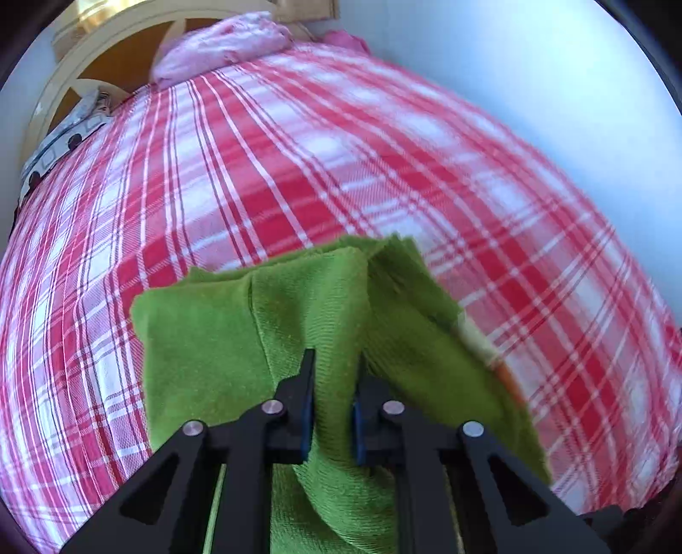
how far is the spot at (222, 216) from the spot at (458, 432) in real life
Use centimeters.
27.8 cm
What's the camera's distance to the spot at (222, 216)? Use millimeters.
257 mm
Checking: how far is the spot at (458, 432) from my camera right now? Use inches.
2.5 in
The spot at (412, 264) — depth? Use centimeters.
19.2 cm
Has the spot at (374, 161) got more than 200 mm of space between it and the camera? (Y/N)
Y
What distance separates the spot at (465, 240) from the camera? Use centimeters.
23.8 cm
